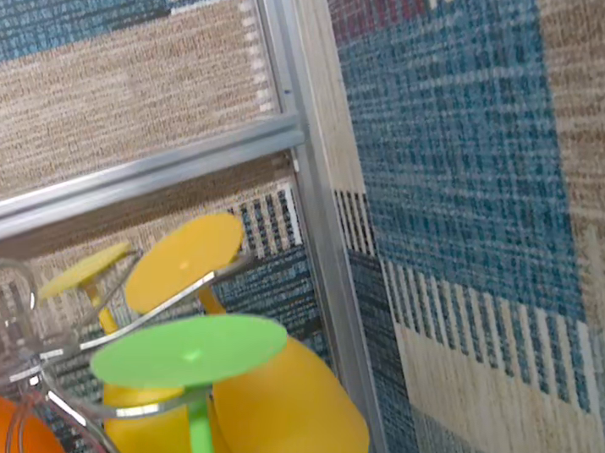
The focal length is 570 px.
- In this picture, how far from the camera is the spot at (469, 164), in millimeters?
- Around 429 mm.
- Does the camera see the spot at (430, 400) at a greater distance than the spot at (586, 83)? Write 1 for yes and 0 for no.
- 1
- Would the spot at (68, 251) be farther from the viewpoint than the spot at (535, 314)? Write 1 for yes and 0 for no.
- 1
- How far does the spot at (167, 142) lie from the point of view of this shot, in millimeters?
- Around 573 mm.
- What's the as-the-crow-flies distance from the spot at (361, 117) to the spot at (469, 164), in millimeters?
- Around 131 mm.
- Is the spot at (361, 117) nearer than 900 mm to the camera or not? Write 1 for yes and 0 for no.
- 1
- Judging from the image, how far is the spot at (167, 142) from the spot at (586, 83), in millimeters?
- Around 367 mm.
